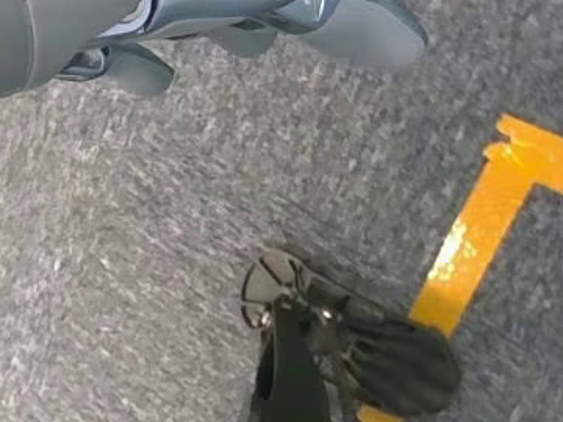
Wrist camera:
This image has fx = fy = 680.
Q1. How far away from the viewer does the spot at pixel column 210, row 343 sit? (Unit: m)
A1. About 0.230 meters

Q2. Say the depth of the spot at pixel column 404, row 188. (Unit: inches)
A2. About 7.6 inches

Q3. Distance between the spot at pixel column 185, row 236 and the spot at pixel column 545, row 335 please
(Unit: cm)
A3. About 11.4 centimeters

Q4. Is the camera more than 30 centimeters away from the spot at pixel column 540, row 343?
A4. No

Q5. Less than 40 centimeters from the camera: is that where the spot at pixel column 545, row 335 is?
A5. Yes

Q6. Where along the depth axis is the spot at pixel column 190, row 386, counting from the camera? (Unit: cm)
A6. About 23.6 centimeters

